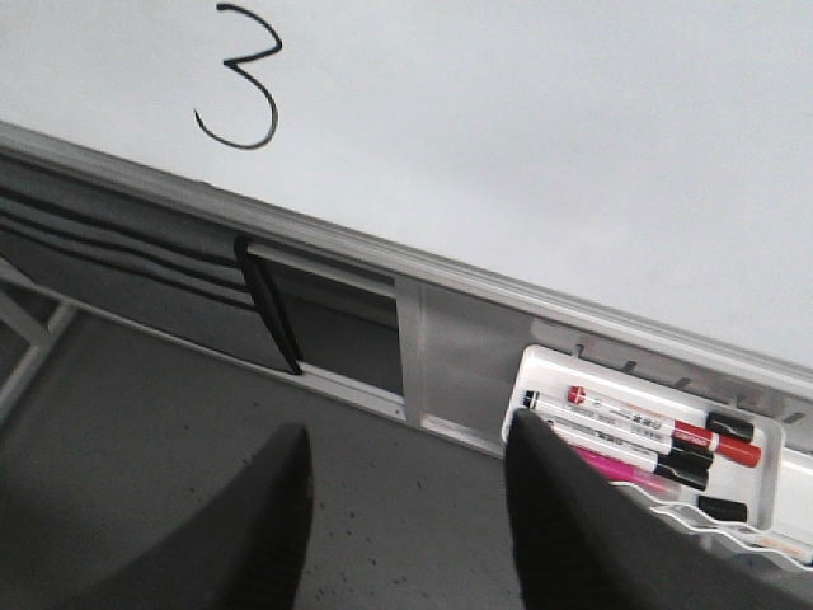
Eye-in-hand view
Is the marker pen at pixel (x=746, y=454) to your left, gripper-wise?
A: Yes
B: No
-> B
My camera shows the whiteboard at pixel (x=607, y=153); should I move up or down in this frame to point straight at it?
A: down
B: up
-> B
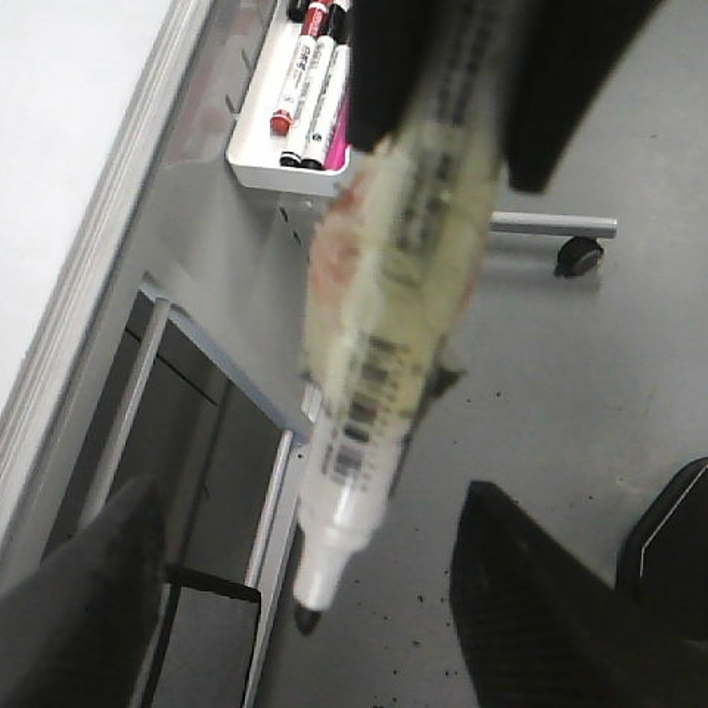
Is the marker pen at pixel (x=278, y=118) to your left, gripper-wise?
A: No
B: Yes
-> B
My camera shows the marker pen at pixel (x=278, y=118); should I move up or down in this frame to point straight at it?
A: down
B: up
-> B
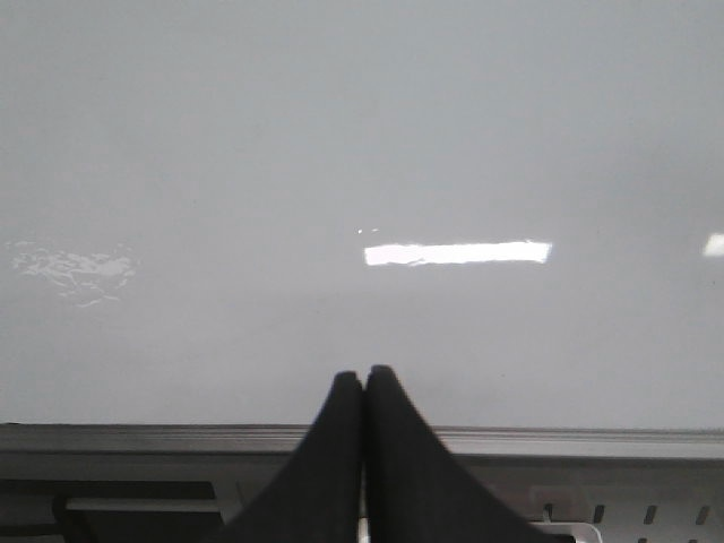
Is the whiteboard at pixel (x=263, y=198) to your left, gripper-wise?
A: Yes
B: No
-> A
